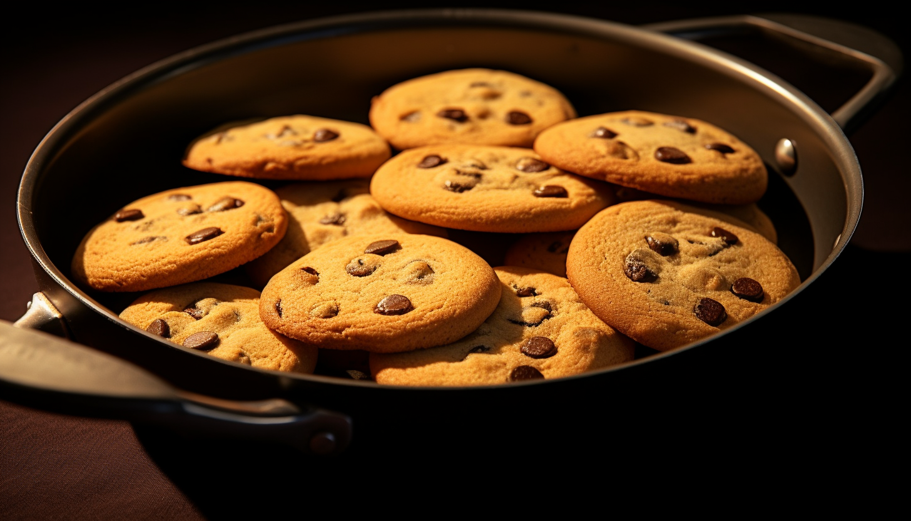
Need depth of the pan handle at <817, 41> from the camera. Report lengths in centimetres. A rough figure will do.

35 centimetres, roughly.

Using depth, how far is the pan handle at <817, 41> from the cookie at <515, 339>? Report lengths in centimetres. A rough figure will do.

They're about 17 centimetres apart.

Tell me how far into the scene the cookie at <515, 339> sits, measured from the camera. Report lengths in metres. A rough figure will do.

Its depth is about 0.28 metres.

